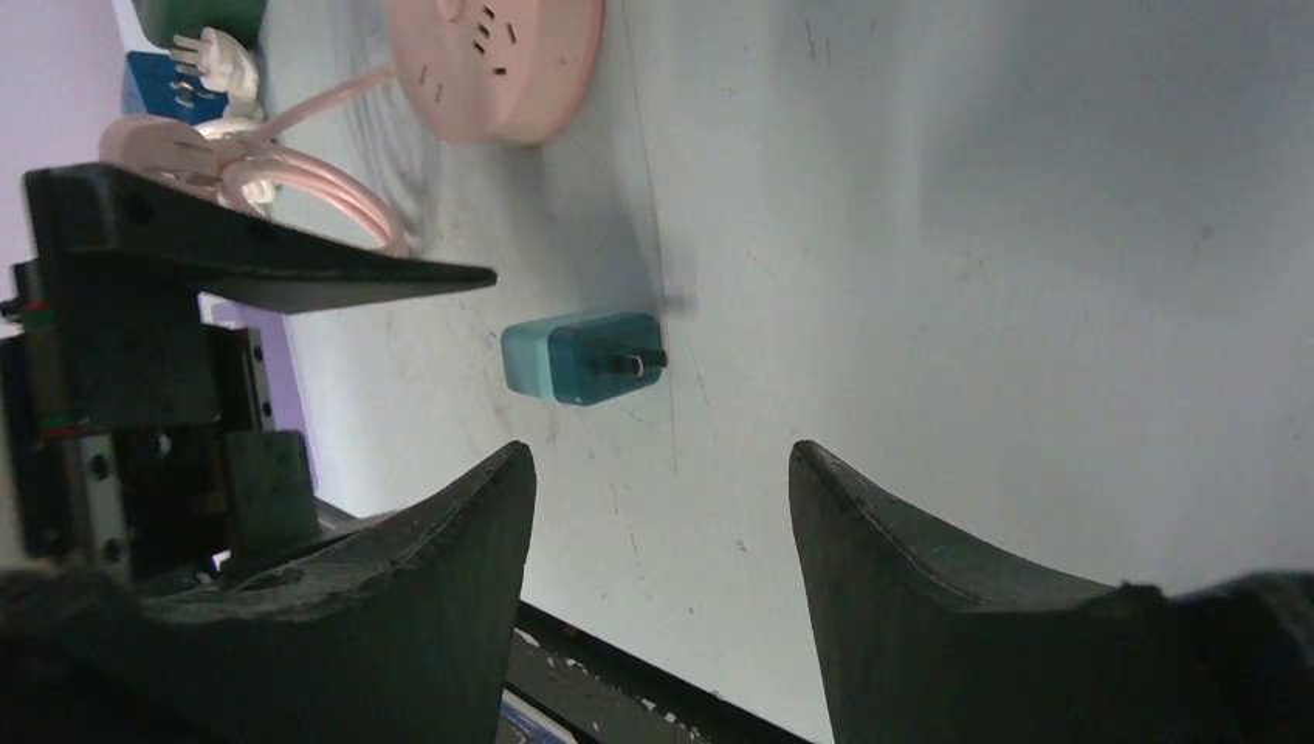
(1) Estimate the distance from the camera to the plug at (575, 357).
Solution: approx. 22.0 cm
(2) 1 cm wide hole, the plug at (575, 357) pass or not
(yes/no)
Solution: no
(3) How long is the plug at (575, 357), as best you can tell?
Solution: approx. 5.9 cm
